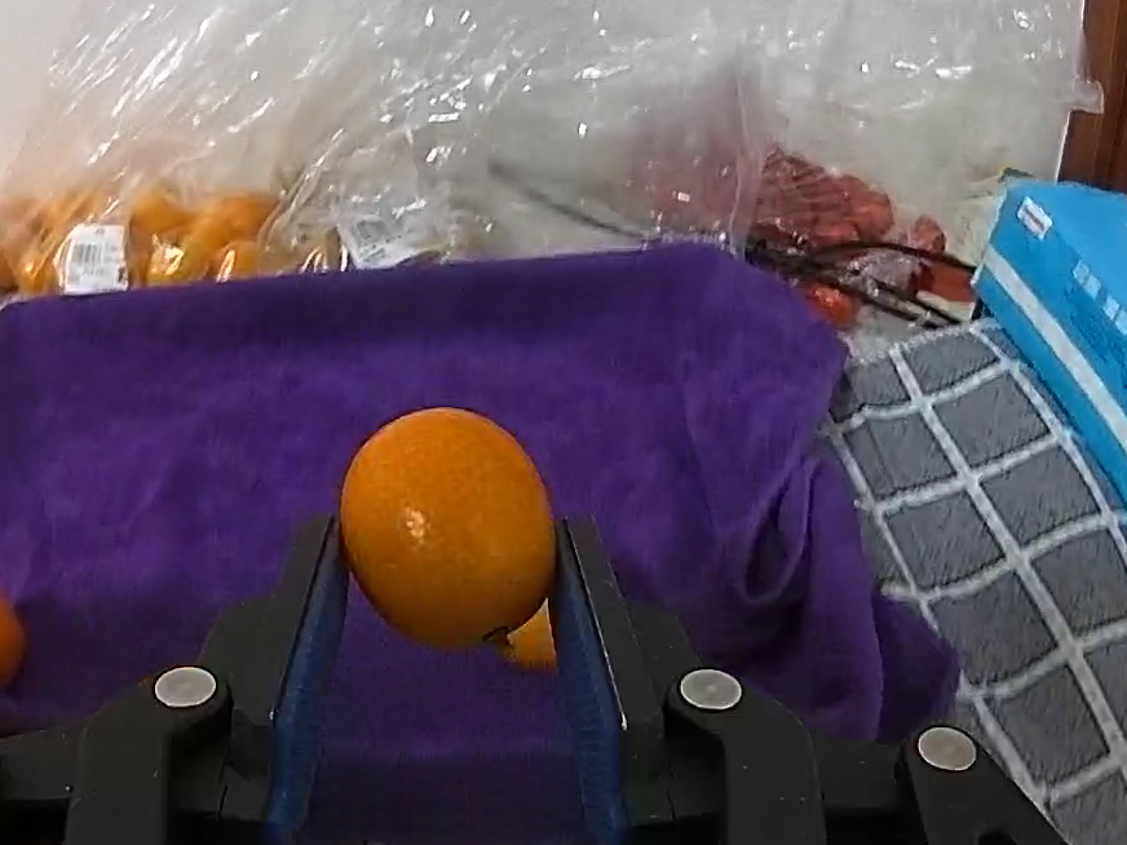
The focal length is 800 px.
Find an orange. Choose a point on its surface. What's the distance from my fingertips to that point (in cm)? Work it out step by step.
Where the fingertips would meet: at (453, 556), depth ≈ 12.9 cm
Orange: at (443, 503), depth ≈ 10.4 cm
Ahead = object depth − fingertip depth = 10.4 − 12.9 = -2.5 cm
Right of the fingertips ≈ -0.2 cm
Down from the fingertips ≈ -1.4 cm
Total distance = √(ahead² + right² + down²) = √((-2.5)² + (-0.2)² + (-1.4)²) = 2.9 cm
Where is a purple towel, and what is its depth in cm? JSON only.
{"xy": [120, 461], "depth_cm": 29.2}
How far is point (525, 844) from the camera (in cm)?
16.4
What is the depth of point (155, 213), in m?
0.384
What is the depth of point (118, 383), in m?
0.326
